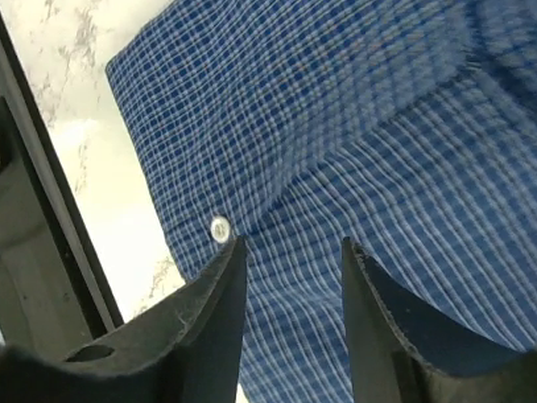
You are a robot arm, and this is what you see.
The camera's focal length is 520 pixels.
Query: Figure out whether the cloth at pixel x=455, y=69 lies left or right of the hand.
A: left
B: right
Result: B
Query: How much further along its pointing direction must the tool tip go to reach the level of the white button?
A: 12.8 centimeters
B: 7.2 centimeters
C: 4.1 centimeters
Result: B
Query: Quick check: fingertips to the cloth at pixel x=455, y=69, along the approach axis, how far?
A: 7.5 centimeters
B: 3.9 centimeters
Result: A
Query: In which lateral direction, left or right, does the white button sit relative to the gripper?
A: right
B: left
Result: B
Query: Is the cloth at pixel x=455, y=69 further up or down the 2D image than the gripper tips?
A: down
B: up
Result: B
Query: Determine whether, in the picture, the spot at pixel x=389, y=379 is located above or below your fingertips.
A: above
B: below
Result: B
